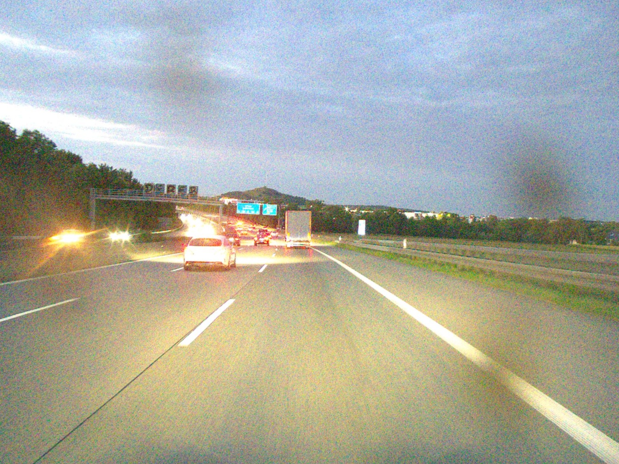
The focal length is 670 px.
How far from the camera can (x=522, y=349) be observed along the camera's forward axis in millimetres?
8998

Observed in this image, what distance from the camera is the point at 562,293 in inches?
627

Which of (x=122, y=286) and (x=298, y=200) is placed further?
(x=298, y=200)

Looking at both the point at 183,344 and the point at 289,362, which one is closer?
the point at 289,362

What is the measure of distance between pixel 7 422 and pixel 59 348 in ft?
11.9

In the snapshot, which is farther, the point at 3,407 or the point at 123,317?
the point at 123,317

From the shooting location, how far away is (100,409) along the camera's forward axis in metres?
5.84

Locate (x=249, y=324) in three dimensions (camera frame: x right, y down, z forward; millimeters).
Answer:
(-1000, 1490, 11242)

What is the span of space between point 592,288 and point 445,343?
29.5 ft

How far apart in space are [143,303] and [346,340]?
20.4ft

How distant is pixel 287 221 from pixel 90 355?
59.0 m

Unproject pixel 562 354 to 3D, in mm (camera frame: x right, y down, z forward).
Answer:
(3319, 1532, 8671)

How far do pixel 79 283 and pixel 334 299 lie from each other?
8.37m

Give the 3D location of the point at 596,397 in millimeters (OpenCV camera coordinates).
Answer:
(2735, 1506, 6286)

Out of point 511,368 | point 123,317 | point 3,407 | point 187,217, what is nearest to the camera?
point 3,407

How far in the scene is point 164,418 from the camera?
5465 millimetres

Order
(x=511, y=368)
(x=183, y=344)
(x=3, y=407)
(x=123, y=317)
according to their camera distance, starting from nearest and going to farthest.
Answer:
(x=3, y=407) → (x=511, y=368) → (x=183, y=344) → (x=123, y=317)

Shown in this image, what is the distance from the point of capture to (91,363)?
25.7 feet

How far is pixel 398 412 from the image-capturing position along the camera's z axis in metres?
5.76

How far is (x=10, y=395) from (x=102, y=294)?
1066cm

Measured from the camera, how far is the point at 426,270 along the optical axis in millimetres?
28636

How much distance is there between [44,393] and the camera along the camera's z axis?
6331 millimetres

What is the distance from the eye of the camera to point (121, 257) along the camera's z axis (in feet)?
115
